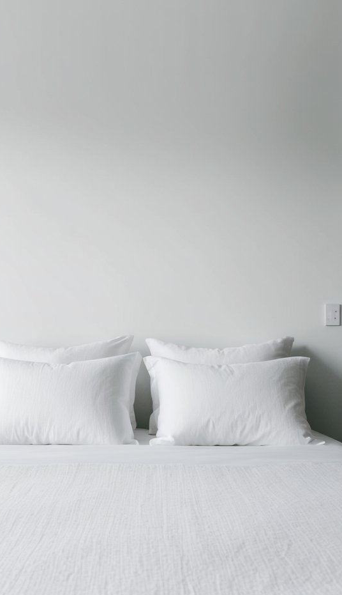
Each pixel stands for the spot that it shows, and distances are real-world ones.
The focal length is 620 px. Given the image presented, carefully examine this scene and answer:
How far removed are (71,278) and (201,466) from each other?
1177 millimetres

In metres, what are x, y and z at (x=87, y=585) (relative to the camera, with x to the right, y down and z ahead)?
(-0.17, 0.57, 1.24)

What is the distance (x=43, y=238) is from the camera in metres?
2.92

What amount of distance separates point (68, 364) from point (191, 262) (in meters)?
0.77

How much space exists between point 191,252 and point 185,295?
0.21 metres

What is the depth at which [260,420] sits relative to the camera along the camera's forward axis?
98.8 inches

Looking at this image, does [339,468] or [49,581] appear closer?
[49,581]

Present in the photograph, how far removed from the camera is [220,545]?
1446mm

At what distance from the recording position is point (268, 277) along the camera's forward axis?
9.73 ft

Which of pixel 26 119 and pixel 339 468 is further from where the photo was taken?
pixel 26 119

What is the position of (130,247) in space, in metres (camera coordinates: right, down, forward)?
(-0.19, -0.24, 2.93)

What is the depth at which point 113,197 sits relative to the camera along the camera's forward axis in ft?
9.62

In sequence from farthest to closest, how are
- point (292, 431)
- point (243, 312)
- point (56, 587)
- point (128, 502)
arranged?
point (243, 312) > point (292, 431) > point (128, 502) > point (56, 587)

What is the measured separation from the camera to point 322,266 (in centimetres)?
298

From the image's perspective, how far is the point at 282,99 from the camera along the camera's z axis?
9.75 ft

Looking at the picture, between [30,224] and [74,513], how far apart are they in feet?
5.32

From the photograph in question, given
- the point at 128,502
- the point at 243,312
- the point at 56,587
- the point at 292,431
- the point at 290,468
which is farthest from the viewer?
the point at 243,312

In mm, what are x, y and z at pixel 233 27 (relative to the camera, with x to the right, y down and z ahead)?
(296, -1285, 2955)

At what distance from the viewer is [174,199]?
2944 millimetres

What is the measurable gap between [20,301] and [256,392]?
117 cm

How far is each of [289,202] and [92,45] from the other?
1.20 meters

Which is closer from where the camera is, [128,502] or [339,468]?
[128,502]

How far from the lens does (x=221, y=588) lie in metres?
1.24
